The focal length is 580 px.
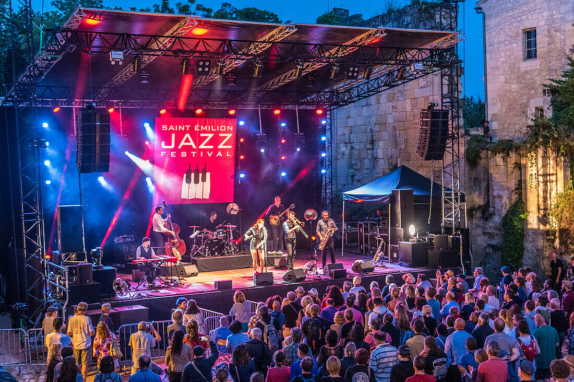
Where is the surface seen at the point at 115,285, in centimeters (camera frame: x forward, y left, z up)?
(1311, 388, -214)

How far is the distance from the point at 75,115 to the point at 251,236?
6.78m

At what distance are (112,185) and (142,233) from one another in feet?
5.75

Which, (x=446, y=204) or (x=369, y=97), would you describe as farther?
(x=369, y=97)

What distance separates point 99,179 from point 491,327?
44.1 ft

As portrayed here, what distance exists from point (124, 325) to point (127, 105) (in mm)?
9299

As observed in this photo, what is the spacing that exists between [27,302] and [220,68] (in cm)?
688

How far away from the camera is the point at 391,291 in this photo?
9.02 m

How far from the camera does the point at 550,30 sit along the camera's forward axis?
1828cm

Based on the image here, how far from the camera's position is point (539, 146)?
17.2 meters

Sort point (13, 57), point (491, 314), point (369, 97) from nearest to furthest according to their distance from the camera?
point (491, 314) → point (13, 57) → point (369, 97)

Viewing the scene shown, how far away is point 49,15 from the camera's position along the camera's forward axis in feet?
101

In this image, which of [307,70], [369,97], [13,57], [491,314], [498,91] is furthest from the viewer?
[369,97]

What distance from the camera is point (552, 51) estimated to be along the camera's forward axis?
18250 mm

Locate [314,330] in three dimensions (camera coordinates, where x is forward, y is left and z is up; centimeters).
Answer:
(737, -35, -177)

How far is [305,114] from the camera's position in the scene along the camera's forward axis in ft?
69.6

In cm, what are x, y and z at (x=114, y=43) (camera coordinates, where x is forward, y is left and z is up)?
(1325, 396, 338)

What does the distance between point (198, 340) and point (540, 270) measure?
44.5 ft

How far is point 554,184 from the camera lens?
56.0ft

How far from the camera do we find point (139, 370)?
19.7 feet

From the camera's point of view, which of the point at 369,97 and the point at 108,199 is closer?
the point at 108,199

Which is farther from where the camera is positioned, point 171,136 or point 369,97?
point 369,97

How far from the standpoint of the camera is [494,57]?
64.8 ft
